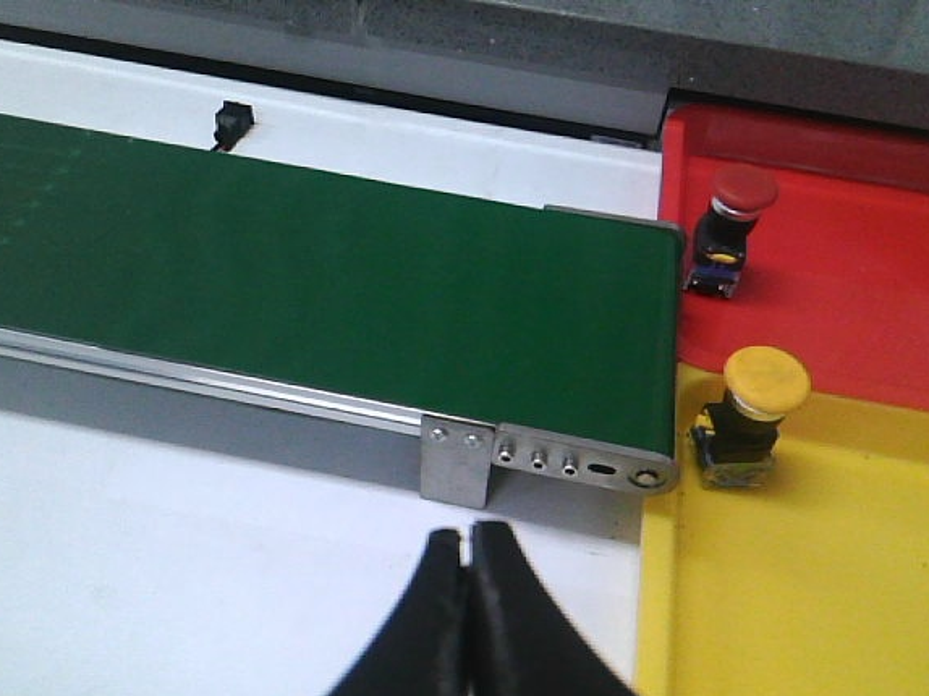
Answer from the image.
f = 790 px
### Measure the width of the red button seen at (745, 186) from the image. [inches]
Just about 1.3 inches.

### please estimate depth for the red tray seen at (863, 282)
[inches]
I'd say 20.3 inches.

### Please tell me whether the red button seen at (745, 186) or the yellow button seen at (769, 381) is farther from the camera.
That's the red button.

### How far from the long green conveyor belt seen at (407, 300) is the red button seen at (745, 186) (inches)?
roughly 8.1 inches

